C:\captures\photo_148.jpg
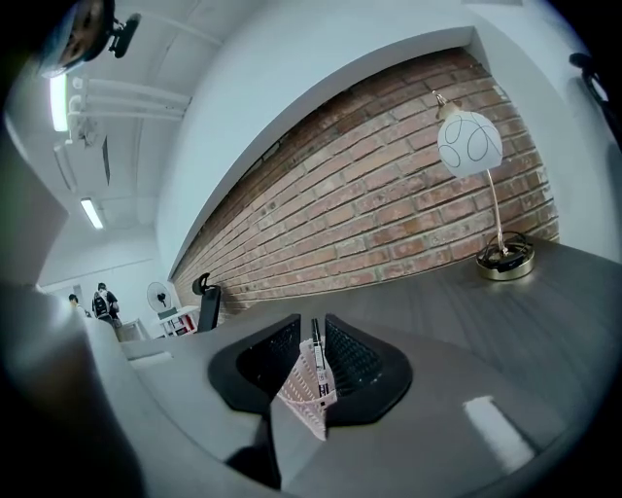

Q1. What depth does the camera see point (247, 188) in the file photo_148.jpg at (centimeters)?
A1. 73.3

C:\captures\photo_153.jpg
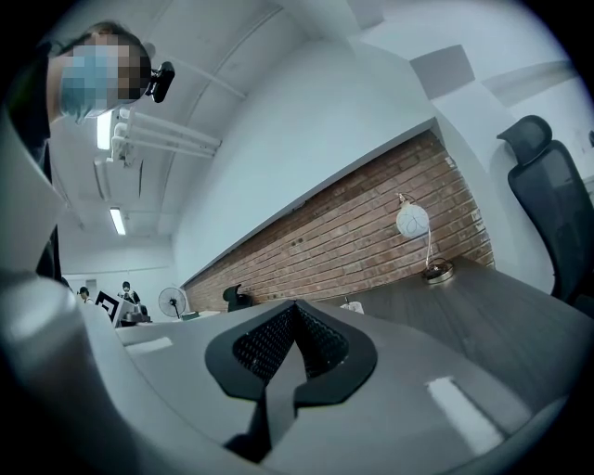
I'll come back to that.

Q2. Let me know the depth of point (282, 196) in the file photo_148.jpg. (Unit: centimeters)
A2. 62.4

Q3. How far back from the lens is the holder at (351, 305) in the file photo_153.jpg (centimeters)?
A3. 43.1

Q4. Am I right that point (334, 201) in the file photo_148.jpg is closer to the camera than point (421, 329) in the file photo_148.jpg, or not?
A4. no

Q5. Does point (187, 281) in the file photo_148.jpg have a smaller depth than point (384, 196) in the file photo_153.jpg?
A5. no

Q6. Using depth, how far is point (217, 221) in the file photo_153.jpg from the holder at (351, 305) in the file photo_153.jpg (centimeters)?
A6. 156.4

